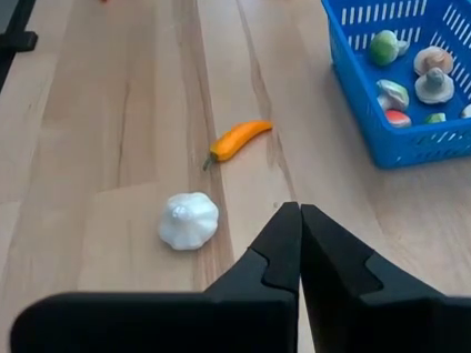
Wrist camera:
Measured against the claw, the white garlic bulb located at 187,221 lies left.
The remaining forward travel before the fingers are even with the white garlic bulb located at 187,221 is eighty-six millimetres.
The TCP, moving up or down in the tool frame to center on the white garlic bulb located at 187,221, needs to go fifty-three millimetres down.
